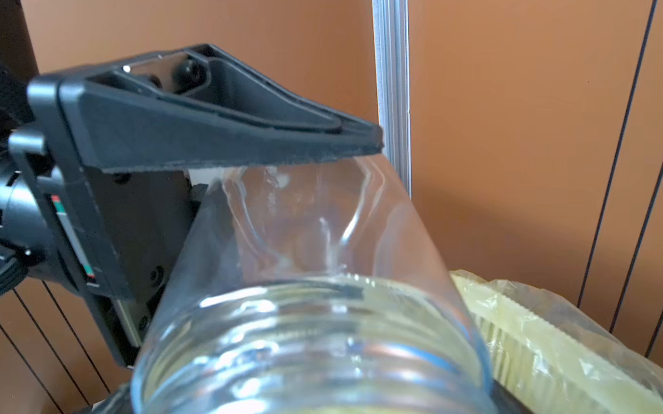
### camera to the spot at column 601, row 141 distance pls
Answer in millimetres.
Somewhere near 380mm.

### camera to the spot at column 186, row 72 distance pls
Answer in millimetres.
Somewhere near 107mm.

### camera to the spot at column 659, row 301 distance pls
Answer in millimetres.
Somewhere near 380mm.

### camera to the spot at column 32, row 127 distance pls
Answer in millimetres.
Somewhere near 86mm.

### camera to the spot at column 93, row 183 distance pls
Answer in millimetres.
Somewhere near 85mm.

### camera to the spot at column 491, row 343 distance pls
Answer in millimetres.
Somewhere near 222mm.

